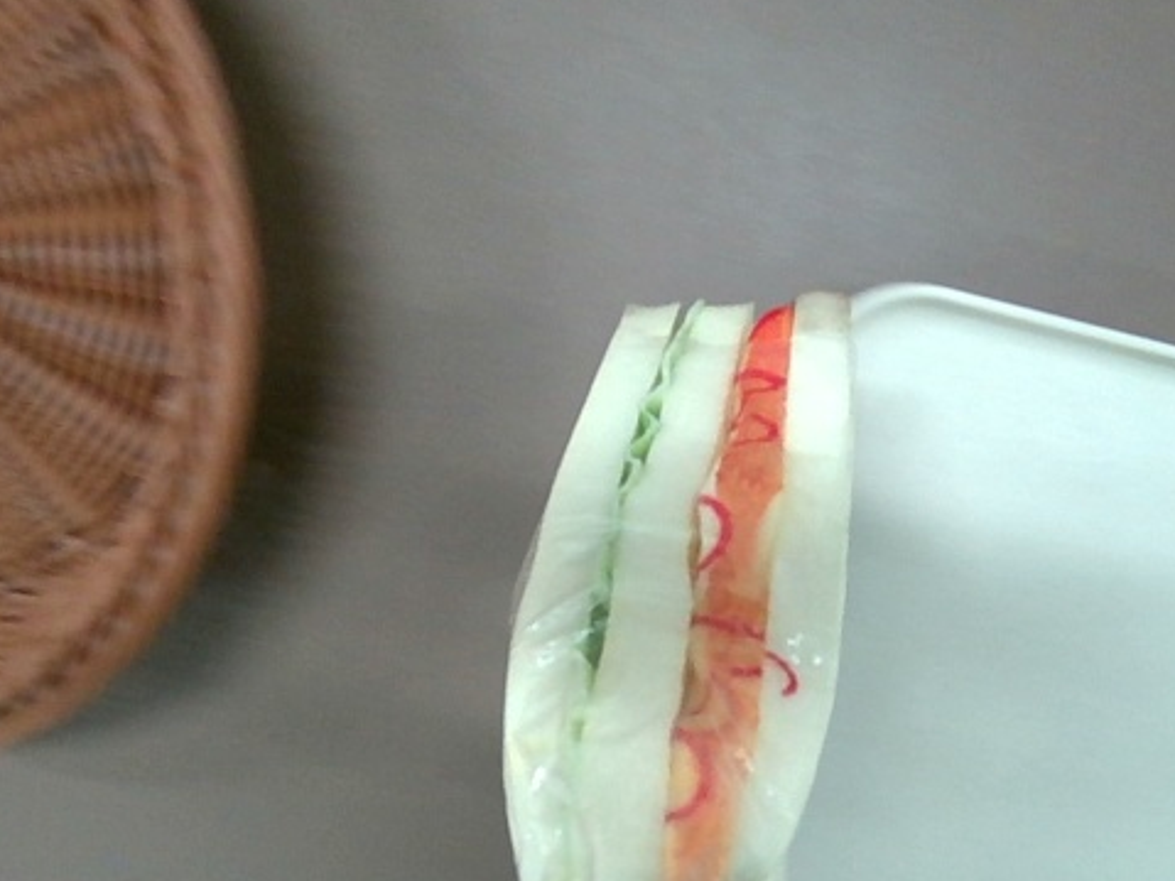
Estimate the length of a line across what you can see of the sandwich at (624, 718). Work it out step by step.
Real span ≈ 4.6 cm
Edge pixels: (506, 705), (823, 740)
Span in pixels = √((823 − 506)² + (740 − 705)²) = 319 px
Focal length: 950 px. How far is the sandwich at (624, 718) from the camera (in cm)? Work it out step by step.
Distance = focal length × real span / span in pixels = 950 × 4.6 / 319 = 13.7 cm
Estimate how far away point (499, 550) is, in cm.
29.6
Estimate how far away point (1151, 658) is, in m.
0.288
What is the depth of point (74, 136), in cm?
26.2
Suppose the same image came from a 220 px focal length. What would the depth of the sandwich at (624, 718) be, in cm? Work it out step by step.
Distance = focal length × real span / span in pixels = 220 × 4.6 / 319 = 3.2 cm
